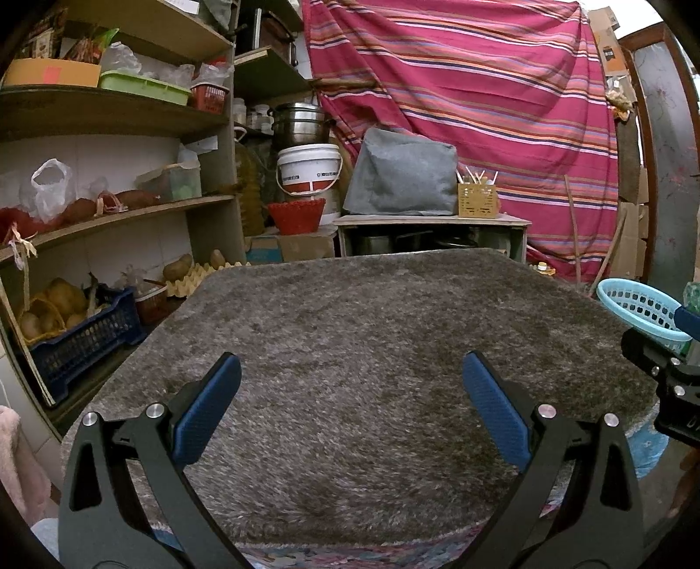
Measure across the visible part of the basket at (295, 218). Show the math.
Actual span ≈ 18.5 cm
Edge pixels: (273, 219), (321, 215)
Span in the image = √((321 − 273)² + (219 − 215)²) = 48 px
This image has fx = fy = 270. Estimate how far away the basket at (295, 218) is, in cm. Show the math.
Distance from the camera = focal length × actual span / span in the image = 270 × 18.5 / 48 = 104.1 cm
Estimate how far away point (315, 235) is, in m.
0.912
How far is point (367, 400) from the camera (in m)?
0.217
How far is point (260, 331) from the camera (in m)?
0.347
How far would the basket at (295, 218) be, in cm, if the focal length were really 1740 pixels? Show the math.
Distance from the camera = focal length × actual span / span in the image = 1740 × 18.5 / 48 = 670.6 cm
